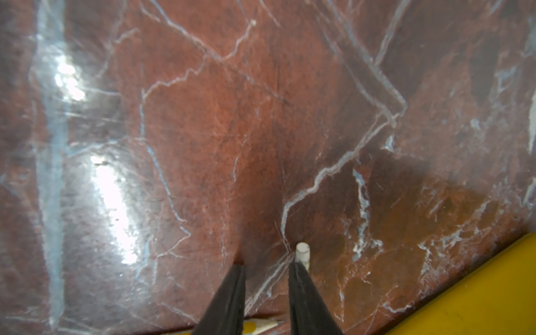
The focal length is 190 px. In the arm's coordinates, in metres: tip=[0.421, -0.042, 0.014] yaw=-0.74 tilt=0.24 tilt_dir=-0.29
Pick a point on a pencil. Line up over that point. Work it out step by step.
Pencil: pixel (302, 251)
Spot straight below the gripper: (265, 266)
Error right in the picture ≈ 0.019 m
Error up in the picture ≈ 0.008 m
Picture right, in the arm's axes = (cos(yaw), sin(yaw)) = (cos(-0.74), sin(-0.74)) = (0.738, -0.674)
Picture up, in the arm's axes = (-sin(yaw), cos(yaw)) = (0.674, 0.738)
Move = error right * picture right + error up * picture up = 0.019 * (0.738, -0.674) + 0.008 * (0.674, 0.738) = (0.019, -0.007) m
Goal = tip + move = (0.421, -0.042) + (0.019, -0.007) = (0.440, -0.049) m
Length of the move = sqrt(0.019^2 + (-0.007)^2) = 0.02025 m
Already lined up (within 0.02 m)? 0.02025 >= 0.02, so no
